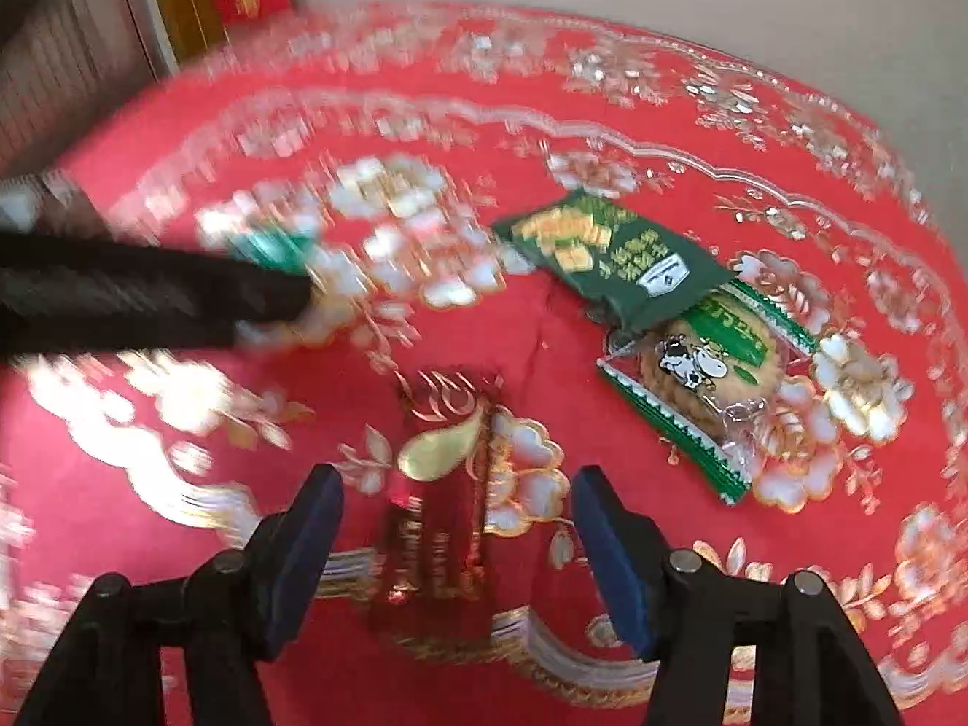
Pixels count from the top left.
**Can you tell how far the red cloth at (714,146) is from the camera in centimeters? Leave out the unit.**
23.9

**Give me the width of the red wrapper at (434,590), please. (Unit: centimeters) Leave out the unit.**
3.0

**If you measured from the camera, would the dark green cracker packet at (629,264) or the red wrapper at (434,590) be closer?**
red wrapper

